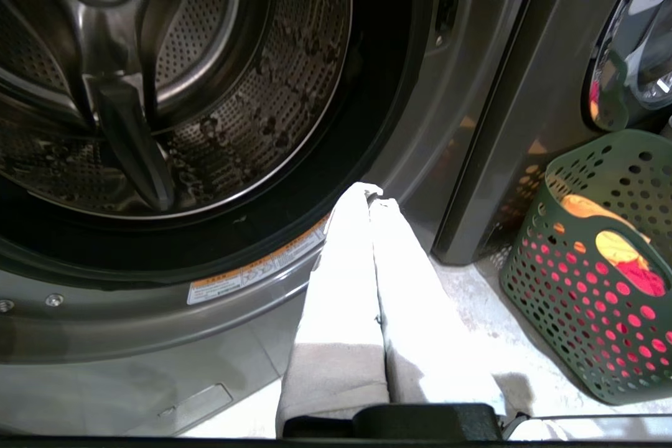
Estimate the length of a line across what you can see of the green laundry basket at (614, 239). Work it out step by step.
Physical size ≈ 46.8 cm
Edge pixels: (614, 132), (614, 403)
Size in pixels = 403 - 132 = 271 px
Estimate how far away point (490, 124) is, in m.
0.576
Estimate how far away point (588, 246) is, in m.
0.582
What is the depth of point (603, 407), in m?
0.723
